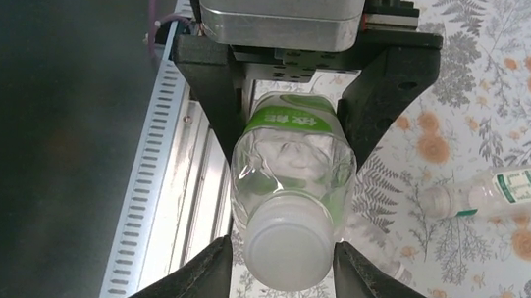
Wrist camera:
What lateral correction lines the TCP up with the white cap near (290, 240)?

Right: 0.3 cm

